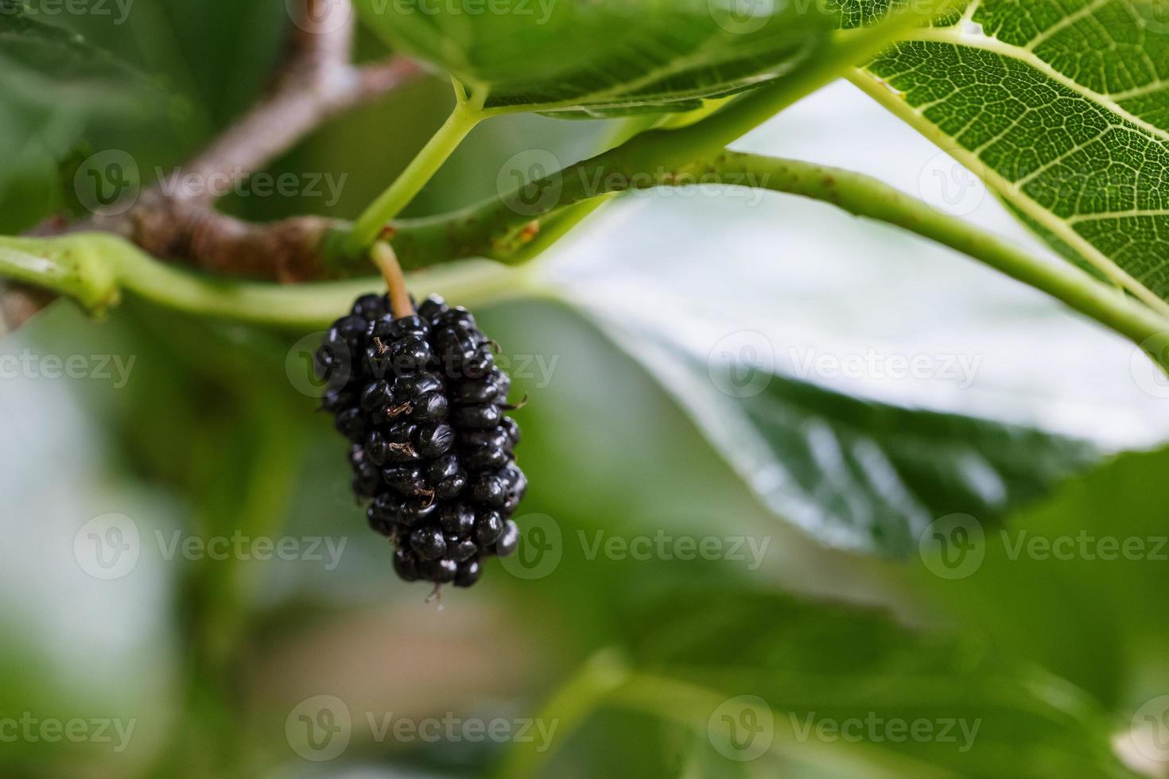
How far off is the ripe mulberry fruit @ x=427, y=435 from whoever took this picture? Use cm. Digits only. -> 10.3
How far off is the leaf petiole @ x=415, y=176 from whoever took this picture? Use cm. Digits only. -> 10.3
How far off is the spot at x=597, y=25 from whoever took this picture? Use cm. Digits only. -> 8.4
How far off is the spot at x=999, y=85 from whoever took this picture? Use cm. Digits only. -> 10.3
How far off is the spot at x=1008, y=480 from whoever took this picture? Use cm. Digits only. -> 15.0
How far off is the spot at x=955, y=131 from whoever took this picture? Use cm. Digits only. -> 10.7
